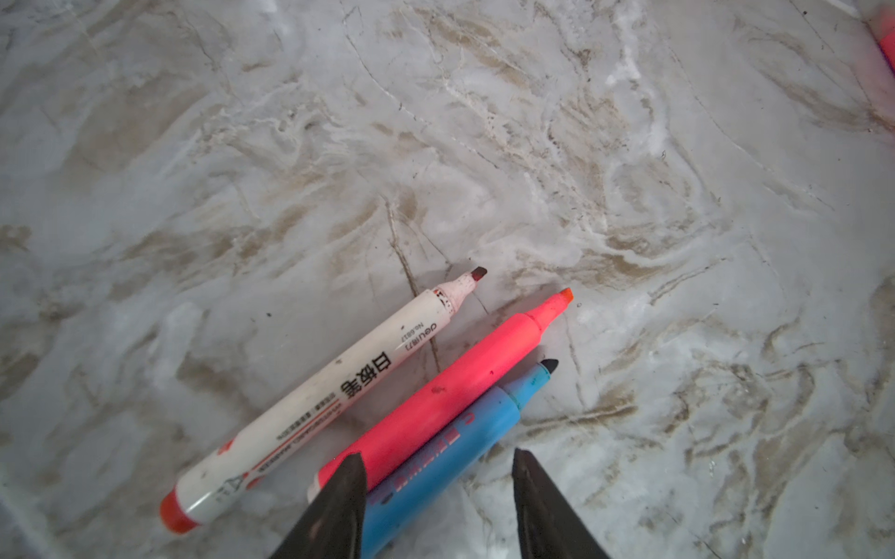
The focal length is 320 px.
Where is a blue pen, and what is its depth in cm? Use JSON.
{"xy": [436, 464], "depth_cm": 10.8}
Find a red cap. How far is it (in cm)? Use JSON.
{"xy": [175, 519], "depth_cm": 9.4}
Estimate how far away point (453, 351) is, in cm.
13.2
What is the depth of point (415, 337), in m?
0.116
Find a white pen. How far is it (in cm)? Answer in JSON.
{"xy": [216, 482], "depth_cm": 9.6}
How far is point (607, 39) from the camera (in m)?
0.189
